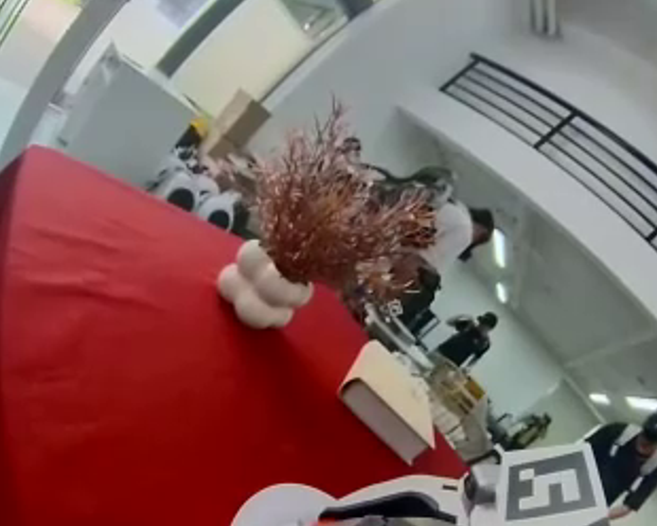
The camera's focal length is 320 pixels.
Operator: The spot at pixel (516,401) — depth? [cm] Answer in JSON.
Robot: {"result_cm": 400.4}
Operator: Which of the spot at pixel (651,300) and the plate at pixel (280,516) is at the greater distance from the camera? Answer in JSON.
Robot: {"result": "spot at pixel (651,300)"}
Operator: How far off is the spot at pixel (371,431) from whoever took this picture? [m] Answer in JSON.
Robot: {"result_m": 0.394}
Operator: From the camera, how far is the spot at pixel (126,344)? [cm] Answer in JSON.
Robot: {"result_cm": 23.1}
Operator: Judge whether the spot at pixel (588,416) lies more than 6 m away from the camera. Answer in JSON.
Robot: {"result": false}
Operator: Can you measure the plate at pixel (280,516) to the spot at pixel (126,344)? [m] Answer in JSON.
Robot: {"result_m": 0.176}
